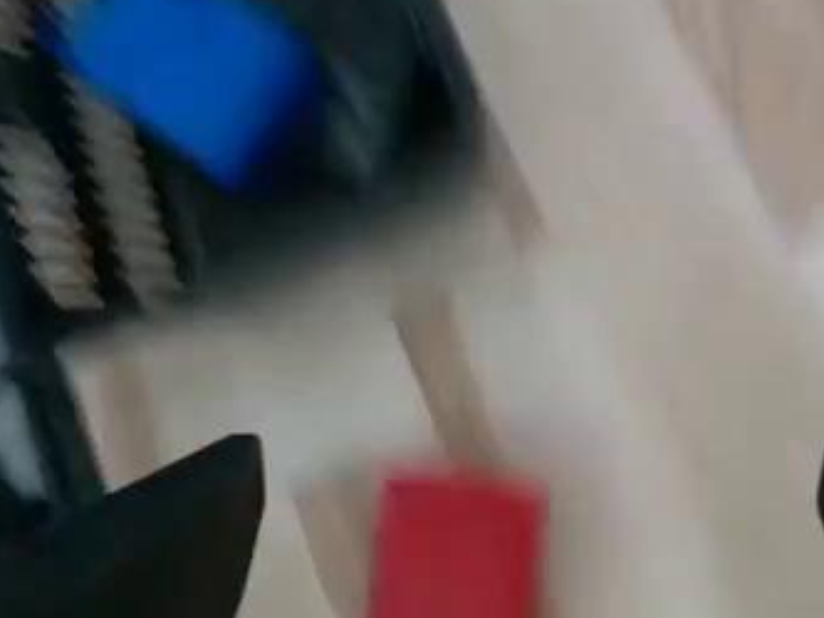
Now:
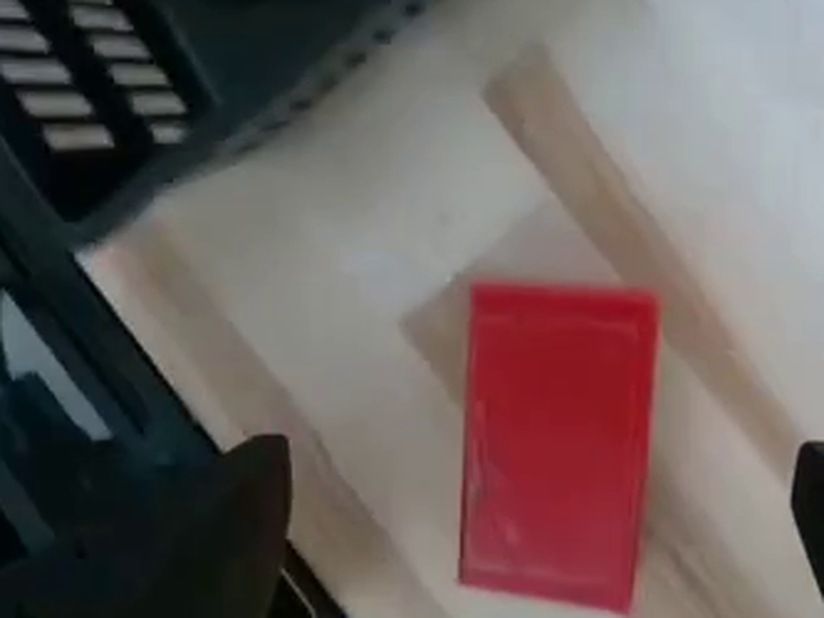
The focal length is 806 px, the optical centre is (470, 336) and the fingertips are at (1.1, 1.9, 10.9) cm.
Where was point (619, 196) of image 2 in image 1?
[479, 428]
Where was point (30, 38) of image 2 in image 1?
[63, 196]
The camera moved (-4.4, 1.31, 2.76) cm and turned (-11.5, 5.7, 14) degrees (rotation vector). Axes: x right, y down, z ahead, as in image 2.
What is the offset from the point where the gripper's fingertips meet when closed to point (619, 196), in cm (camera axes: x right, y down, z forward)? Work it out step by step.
In image 1: (479, 428)
Lens distortion: small
Without the rotation = (479, 428) rotated by (11.5, -5.7, -14) degrees = (402, 272)
Shift in x = 402 - 619 = -217 px
Pixels from centre = 402 - 470 = -68 px
Depth = (focal length * move right - pixels from centre * move ahead) / shift = (806 * (-4.4) - (-68) * 2.76) / (-217) = (-3546.4 - (-187.68)) / (-217) = -3358.72 / (-217) = 15.5 cm
Right of the camera = (x - centre x) * depth / focal length = (619 - 470) * 15.5 / 806 = 2.9 cm
Down from the camera = (y - centre y) * depth / focal length = (196 - 336) * 15.5 / 806 = -2.7 cm
Offset = (right, down, depth) - fingertips = (2.9, -2.7, 15.5) - (1.1, 1.9, 10.9) = (1.8, -4.6, 4.6) cm
Between the fingers? no
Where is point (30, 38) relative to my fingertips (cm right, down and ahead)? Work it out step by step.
In image 1: (63, 196)
Lens distortion: small
Without the rotation = (63, 196) rotated by (11.5, -5.7, -14) degrees = (-110, 136)
Shift in x = -110 - 30 = -140 px
Pixels from centre = -110 - 470 = -580 px
Depth = (focal length * move right - pixels from centre * move ahead) / shift = (806 * (-4.4) - (-580) * 2.76) / (-140) = (-3546.4 - (-1600.8)) / (-140) = -1945.6 / (-140) = 13.9 cm
Right of the camera = (x - centre x) * depth / focal length = (30 - 470) * 13.9 / 806 = -7.6 cm
Down from the camera = (y - centre y) * depth / focal length = (38 - 336) * 13.9 / 806 = -5.1 cm
Offset = (right, down, depth) - fingertips = (-7.6, -5.1, 13.9) - (1.1, 1.9, 10.9) = (-8.7, -7.0, 3.0) cm
Between the fingers? no
